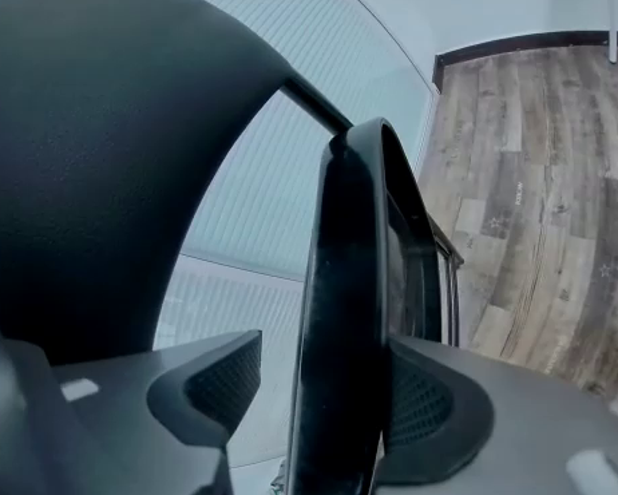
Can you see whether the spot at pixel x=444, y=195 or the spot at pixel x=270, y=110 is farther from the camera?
The spot at pixel x=444, y=195
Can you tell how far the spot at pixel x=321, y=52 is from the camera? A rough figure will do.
0.48m
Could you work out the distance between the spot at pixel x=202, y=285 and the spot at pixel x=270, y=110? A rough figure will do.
0.49m
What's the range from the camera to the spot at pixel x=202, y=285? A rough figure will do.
0.49m
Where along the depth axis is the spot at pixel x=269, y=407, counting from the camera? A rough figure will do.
0.70m
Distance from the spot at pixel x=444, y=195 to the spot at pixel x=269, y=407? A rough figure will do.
1.13m
